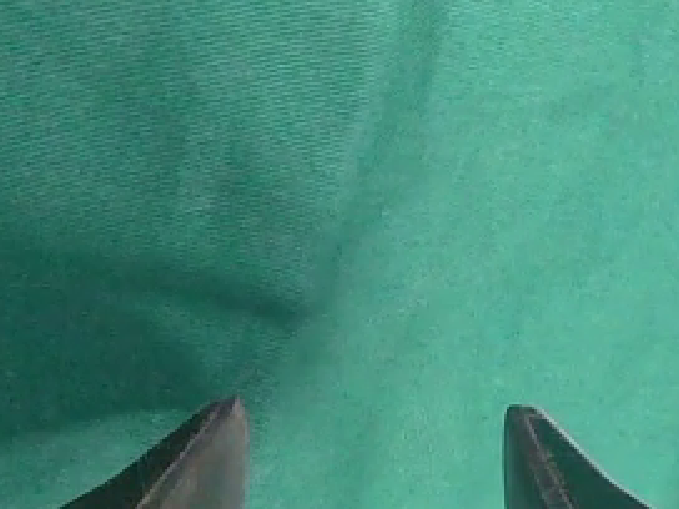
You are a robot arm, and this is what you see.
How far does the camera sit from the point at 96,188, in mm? ~133 millimetres
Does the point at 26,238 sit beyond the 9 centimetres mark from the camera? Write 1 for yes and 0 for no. 1
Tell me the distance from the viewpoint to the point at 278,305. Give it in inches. ~6.2 inches
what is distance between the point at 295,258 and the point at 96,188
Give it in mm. ~34 millimetres
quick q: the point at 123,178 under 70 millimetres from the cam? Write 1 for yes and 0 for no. 0
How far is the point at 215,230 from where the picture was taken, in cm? ~14.5 centimetres
